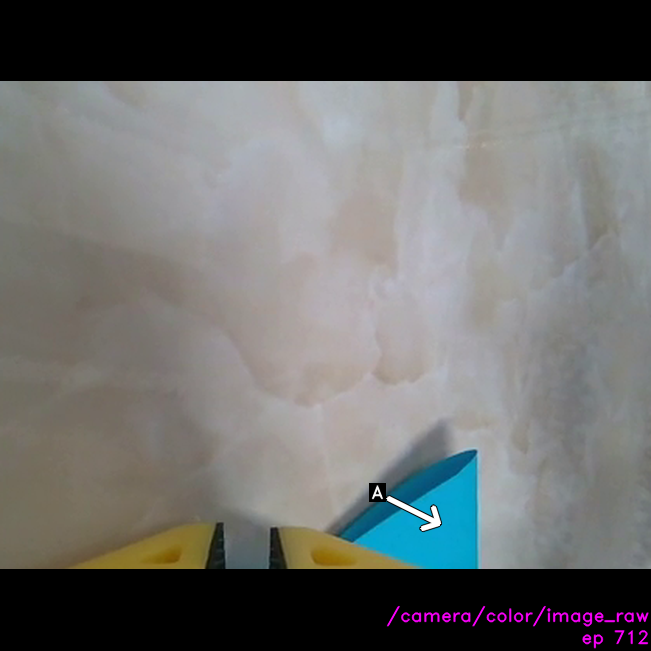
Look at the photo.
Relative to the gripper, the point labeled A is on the right.
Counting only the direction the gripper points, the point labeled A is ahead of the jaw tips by 4 cm.
